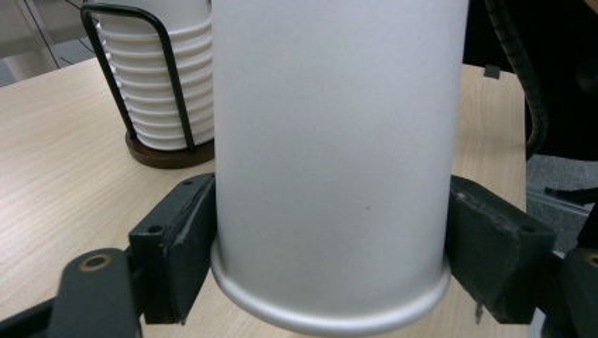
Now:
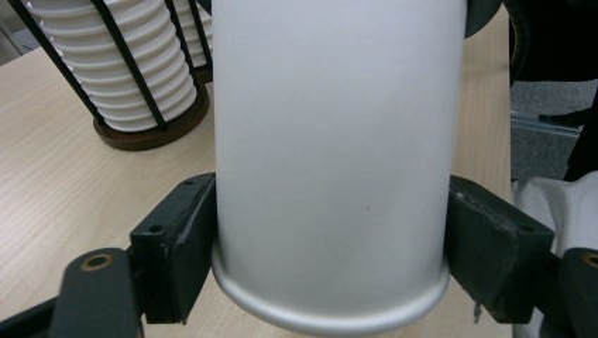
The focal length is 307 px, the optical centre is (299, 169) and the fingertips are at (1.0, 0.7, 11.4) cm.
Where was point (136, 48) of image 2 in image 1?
[184, 75]
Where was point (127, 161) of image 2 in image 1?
[152, 177]
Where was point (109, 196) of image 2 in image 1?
[130, 208]
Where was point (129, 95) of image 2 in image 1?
[167, 115]
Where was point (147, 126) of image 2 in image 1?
[177, 146]
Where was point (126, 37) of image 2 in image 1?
[178, 64]
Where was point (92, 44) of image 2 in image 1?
[145, 66]
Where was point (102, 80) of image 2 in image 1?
[145, 99]
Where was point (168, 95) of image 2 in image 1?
[203, 120]
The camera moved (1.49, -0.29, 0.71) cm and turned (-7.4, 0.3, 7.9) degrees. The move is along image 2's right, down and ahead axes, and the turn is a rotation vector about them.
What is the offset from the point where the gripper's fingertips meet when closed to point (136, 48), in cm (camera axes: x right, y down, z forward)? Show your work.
Match in image 1: (184, 75)
Lens distortion: small
Without the rotation = (184, 75) rotated by (7.4, -0.3, -7.9) degrees = (162, 48)
Disparity in x = 162 − 136 = 26 px
Pixels from centre = 162 − 299 = -137 px
Depth = (focal length × move right − pixels from centre × move ahead) / disparity = (307 × 1.49 − (-137) × 0.71) / 26 = (457.43 − (-97.27)) / 26 = 554.7 / 26 = 21.3 cm
Right of the camera = (x − centre x) × depth / focal length = (136 − 299) × 21.3 / 307 = -11.3 cm
Down from the camera = (y − centre y) × depth / focal length = (48 − 169) × 21.3 / 307 = -8.4 cm
From the fingertips = (right, down, depth) − fingertips = (-11.3, -8.4, 21.3) − (1.0, 0.7, 11.4) = (-12.3, -9.1, 9.9) cm
Between the fingers? no
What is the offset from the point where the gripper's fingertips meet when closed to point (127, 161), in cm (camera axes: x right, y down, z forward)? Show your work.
Match in image 1: (152, 177)
Lens distortion: small
Without the rotation = (152, 177) rotated by (7.4, -0.3, -7.9) degrees = (150, 158)
Disparity in x = 150 − 127 = 23 px
Pixels from centre = 150 − 299 = -149 px
Depth = (focal length × move right − pixels from centre × move ahead) / disparity = (307 × 1.49 − (-149) × 0.71) / 23 = (457.43 − (-105.79)) / 23 = 563.22 / 23 = 24.5 cm
Right of the camera = (x − centre x) × depth / focal length = (127 − 299) × 24.5 / 307 = -13.7 cm
Down from the camera = (y − centre y) × depth / focal length = (161 − 169) × 24.5 / 307 = -0.6 cm
From the fingertips = (right, down, depth) − fingertips = (-13.7, -0.6, 24.5) − (1.0, 0.7, 11.4) = (-14.7, -1.3, 13.1) cm
Between the fingers? no
